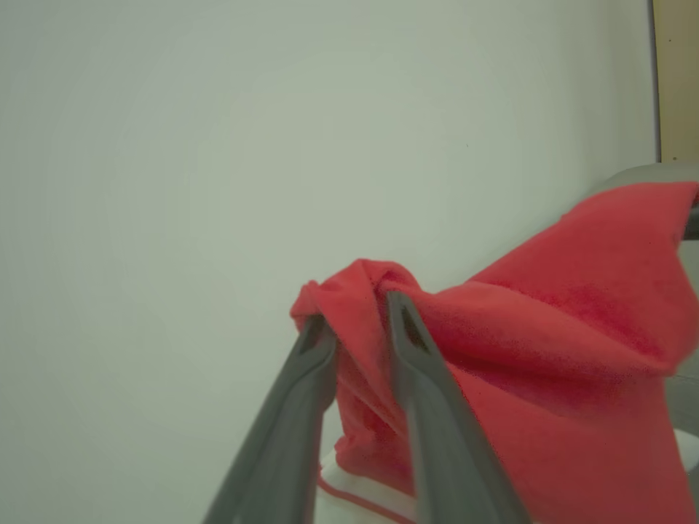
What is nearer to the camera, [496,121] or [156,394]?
[156,394]

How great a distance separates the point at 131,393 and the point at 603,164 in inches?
55.71

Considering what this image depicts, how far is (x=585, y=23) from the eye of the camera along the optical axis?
977 mm

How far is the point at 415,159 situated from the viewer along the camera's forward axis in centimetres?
65.5

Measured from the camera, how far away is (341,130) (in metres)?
0.559

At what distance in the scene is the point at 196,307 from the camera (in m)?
0.466

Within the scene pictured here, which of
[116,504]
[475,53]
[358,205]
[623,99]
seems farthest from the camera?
[623,99]

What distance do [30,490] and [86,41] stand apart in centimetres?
48.5

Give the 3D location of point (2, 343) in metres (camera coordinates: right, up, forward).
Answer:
(-0.349, -0.082, 0.360)

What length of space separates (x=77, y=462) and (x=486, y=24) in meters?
1.000

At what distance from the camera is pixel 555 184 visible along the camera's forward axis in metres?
0.958

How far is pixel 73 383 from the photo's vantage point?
0.399 meters

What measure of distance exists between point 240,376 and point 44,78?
41.1 cm

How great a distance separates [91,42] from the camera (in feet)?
1.220

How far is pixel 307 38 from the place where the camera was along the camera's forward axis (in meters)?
0.506

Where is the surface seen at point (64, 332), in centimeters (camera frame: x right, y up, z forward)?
(-30.7, -7.6, 39.0)

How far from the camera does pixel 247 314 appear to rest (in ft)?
1.661

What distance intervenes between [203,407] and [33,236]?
282 millimetres

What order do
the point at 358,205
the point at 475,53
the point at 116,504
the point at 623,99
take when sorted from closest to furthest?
the point at 116,504
the point at 358,205
the point at 475,53
the point at 623,99

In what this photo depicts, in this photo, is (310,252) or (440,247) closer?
(310,252)

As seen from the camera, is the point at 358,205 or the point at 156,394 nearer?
the point at 156,394

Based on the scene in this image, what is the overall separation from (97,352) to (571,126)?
120.0 centimetres

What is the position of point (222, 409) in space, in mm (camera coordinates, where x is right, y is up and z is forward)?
(-175, -203, 500)
